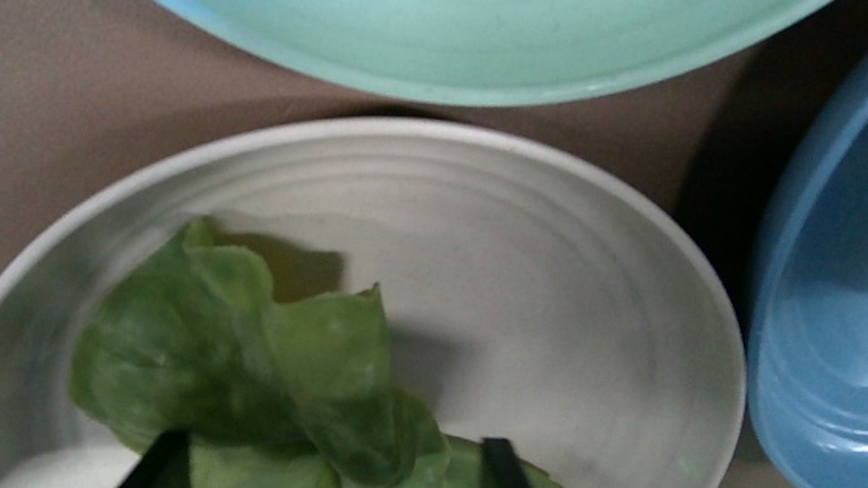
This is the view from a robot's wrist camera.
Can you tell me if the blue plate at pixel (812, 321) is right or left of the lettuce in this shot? right
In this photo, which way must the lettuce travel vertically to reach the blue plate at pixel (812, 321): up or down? up
